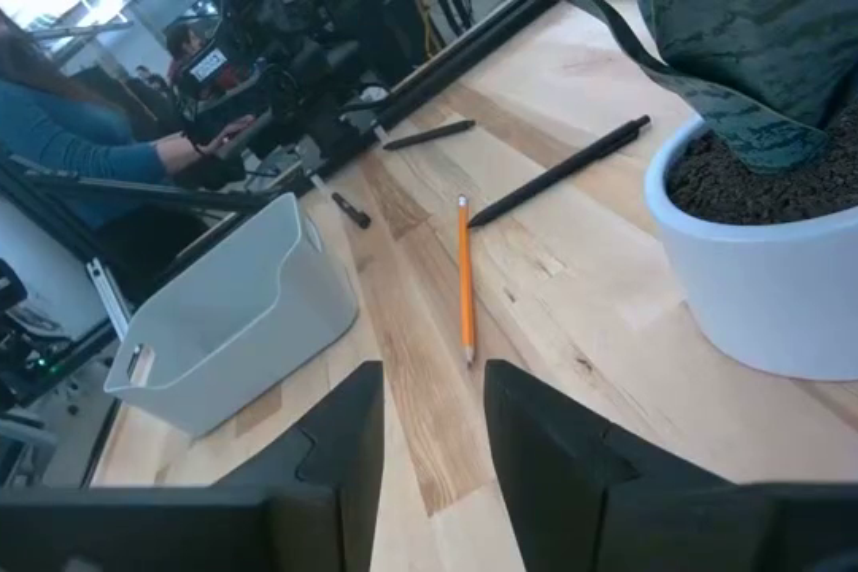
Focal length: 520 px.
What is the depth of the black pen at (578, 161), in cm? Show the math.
Actual size: about 14.4 cm
Edge pixels: (469, 223), (649, 121)
Size in the image = sqrt((649 - 469)^2 + (223 - 121)^2) = 207 px
Distance = focal length * actual size / size in the image = 520 * 14.4 / 207 = 36.2 cm
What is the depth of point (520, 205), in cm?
38.8
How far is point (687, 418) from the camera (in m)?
0.209
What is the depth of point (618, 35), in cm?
15.0
